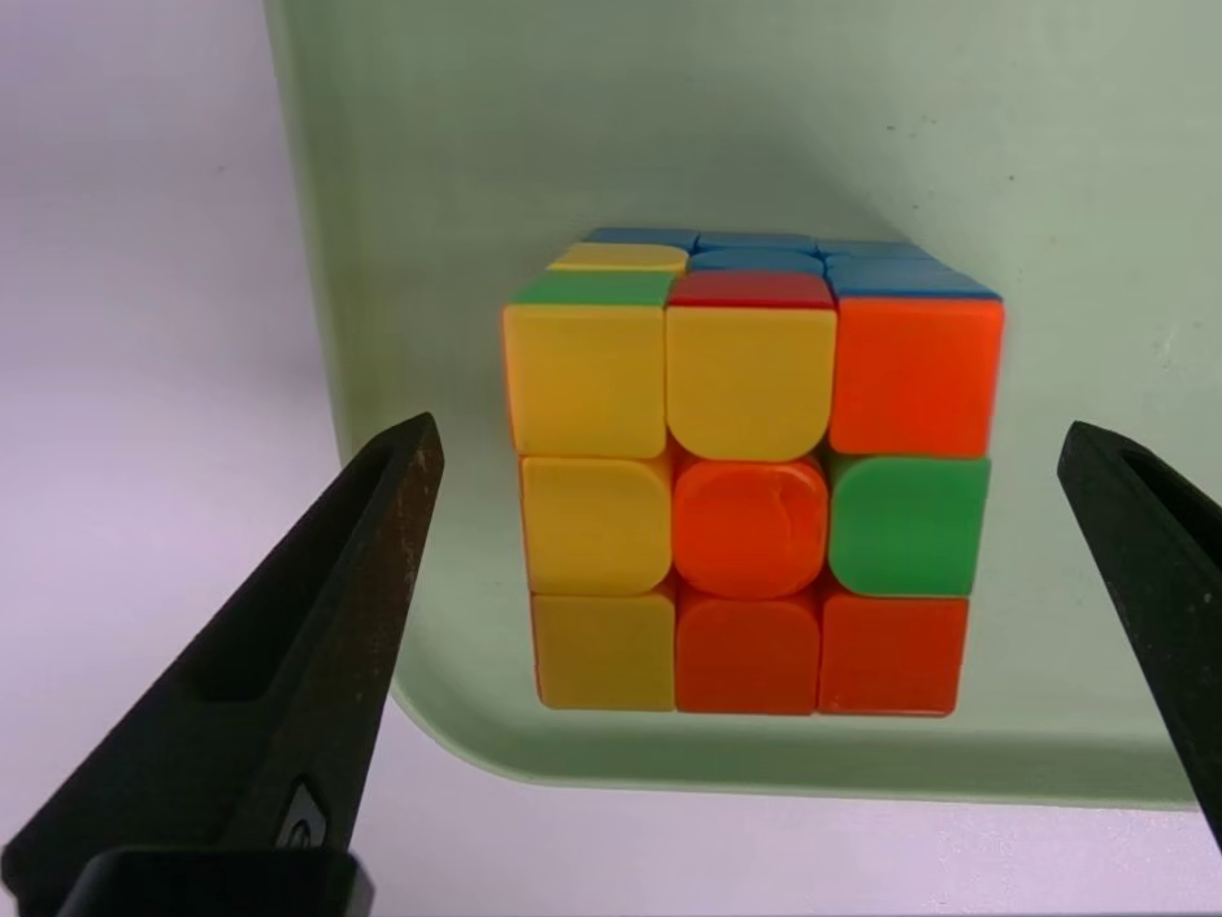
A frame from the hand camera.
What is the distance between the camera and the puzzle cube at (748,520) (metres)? 0.101 metres
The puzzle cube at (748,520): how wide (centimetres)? 1.8 centimetres
